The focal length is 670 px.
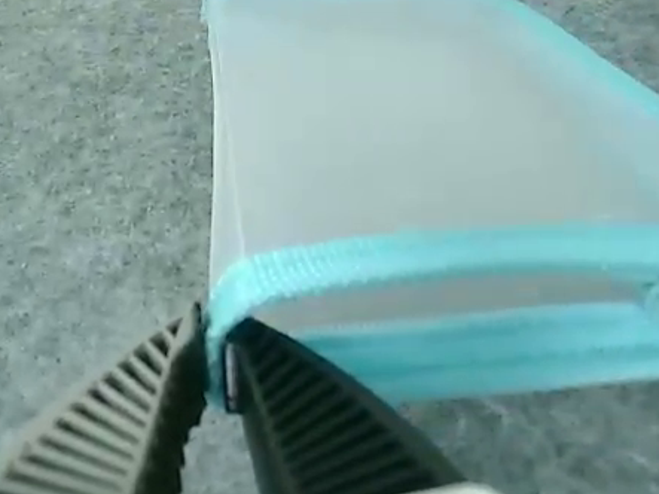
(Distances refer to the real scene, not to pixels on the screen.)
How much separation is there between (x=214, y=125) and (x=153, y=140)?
23 mm

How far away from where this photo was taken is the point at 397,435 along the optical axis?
0.09m

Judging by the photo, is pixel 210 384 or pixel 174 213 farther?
pixel 174 213

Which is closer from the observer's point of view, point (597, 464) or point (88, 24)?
point (597, 464)

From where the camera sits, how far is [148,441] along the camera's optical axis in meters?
0.09

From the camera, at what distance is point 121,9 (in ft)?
0.87

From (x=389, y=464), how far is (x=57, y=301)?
15.5 cm

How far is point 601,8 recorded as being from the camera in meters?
0.26

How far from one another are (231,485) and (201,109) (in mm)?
131

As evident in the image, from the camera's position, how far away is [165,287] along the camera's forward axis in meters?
0.21

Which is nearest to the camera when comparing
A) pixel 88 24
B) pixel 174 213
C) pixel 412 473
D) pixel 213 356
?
pixel 412 473

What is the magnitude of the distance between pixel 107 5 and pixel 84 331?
141mm

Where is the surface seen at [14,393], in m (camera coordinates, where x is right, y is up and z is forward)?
(-0.095, -0.044, 0.197)

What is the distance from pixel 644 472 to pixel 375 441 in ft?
0.42

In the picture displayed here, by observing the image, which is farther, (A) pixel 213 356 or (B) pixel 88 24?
(B) pixel 88 24

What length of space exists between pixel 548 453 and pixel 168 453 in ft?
0.41

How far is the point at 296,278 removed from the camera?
0.12m

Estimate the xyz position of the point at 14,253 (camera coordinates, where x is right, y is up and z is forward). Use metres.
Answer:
(-0.105, -0.002, 0.218)

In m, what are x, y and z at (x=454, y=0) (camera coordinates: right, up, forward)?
(0.046, 0.091, 0.249)

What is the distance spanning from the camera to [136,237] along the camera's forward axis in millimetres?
220

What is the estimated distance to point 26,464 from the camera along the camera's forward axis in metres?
0.09

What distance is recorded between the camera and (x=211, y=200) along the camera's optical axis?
0.741ft

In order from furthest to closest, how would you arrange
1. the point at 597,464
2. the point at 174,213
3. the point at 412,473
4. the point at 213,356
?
the point at 174,213 > the point at 597,464 > the point at 213,356 > the point at 412,473
